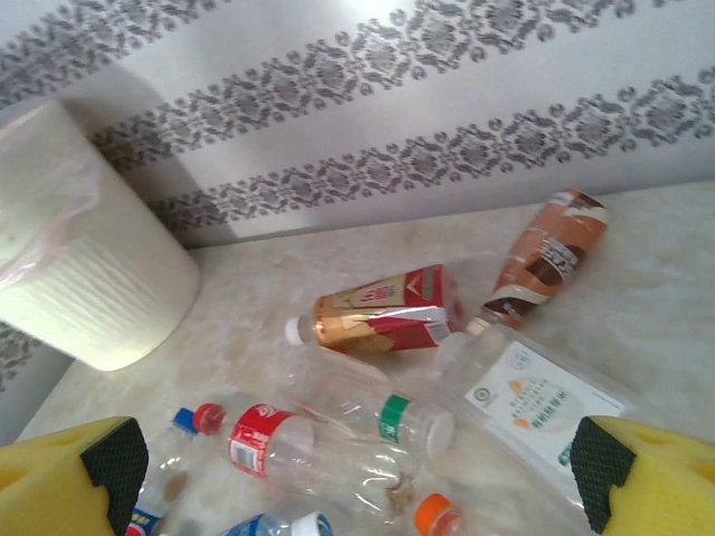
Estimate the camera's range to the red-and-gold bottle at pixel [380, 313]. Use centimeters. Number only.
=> 40.5
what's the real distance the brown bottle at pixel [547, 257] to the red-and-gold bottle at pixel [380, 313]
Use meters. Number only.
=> 0.155
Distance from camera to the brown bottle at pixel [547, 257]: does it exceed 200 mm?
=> Yes
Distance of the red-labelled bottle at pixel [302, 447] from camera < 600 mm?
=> Yes
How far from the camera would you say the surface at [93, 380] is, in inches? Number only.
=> 25.6
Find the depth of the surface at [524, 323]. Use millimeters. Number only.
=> 402
